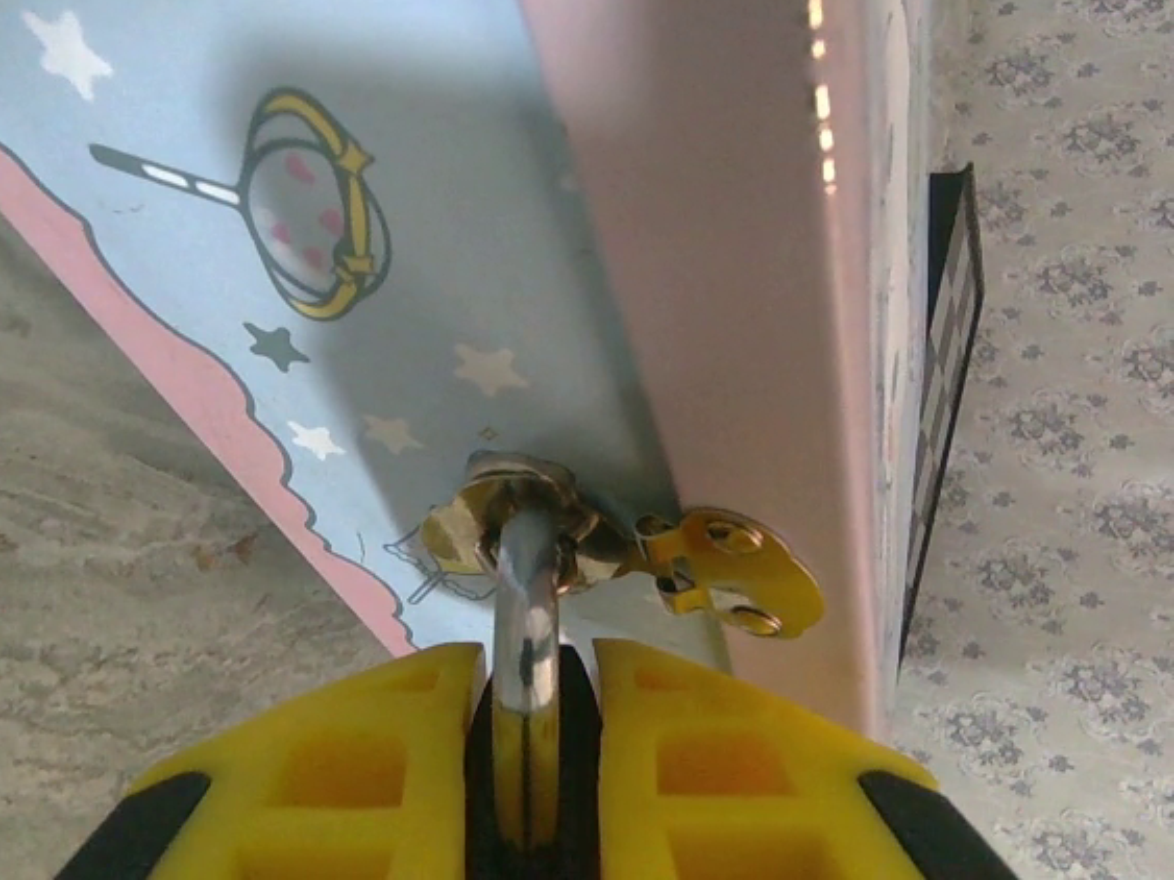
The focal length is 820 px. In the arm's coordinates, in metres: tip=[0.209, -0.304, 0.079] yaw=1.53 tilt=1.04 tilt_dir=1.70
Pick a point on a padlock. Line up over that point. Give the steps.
Padlock: pixel (524, 599)
Spot straight below the gripper: (162, 541)
Gap right in the picture ≈ -0.012 m (measured in the arm's xy plane; from this camera angle, the point appears right of the landing spot)
Gap up in the picture ≈ 0.020 m (measured in the arm's xy plane; from this camera angle, the point appears below the landing spot)
Picture right, in the arm's axes = (cos(yaw), sin(yaw)) = (cos(1.53), sin(1.53)) = (0.041, 0.999)
Picture up, in the arm's axes = (-sin(yaw), cos(yaw)) = (-0.999, 0.041)
Move = gap right × picture right + gap up × picture up = -0.012 × (0.041, 0.999) + 0.020 × (-0.999, 0.041) = (-0.020, -0.011) m
New position = tip + move = (0.209, -0.304) + (-0.020, -0.011) = (0.189, -0.315) m
Distance to move = √((-0.020)² + (-0.011)²) = 0.023 m
Already lined up (within 0.02 m)? 0.023 ≥ 0.02, so no
